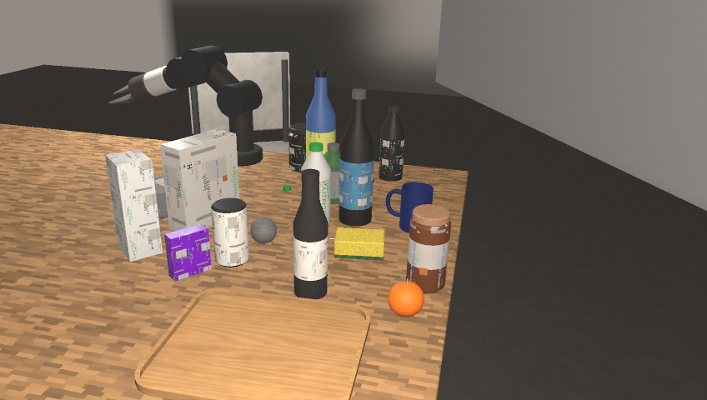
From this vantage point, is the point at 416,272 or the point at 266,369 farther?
the point at 416,272

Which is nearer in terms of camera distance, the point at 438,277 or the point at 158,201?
the point at 438,277

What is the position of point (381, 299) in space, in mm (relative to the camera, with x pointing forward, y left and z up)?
(1035, -50, -178)

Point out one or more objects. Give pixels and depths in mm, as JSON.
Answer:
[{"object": "ball", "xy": [263, 230], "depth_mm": 1188}, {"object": "sponge", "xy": [359, 243], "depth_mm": 1154}, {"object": "box", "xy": [134, 204], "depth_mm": 1099}]

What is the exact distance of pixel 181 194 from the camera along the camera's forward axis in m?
1.20

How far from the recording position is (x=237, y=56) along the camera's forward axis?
238.1 cm

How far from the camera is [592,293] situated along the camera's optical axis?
2344 millimetres

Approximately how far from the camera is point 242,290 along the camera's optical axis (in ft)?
3.37

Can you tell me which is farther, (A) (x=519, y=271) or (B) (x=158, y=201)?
(A) (x=519, y=271)

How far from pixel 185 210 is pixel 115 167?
0.616 feet

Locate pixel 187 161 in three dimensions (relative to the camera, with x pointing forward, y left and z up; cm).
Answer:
(118.1, 33.9, 7.9)

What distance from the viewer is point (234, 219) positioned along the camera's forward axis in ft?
3.56

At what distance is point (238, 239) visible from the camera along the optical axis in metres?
1.10

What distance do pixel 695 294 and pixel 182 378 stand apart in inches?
88.45

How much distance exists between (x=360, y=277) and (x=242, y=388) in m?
0.36

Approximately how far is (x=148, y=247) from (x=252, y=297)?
271 millimetres

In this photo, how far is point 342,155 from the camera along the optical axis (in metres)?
1.26

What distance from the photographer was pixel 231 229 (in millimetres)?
1089
